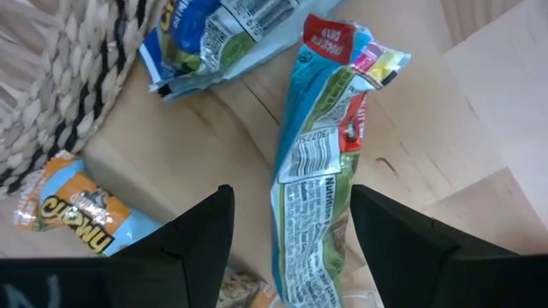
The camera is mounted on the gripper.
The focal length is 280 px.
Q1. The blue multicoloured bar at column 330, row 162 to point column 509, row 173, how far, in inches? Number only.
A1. 3.0

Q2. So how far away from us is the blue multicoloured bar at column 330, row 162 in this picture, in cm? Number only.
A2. 9.7

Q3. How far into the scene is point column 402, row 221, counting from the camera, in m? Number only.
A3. 0.075

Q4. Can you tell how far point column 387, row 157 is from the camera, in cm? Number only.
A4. 11.6

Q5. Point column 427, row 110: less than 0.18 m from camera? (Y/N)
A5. Y

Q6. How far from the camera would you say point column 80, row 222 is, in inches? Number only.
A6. 4.8

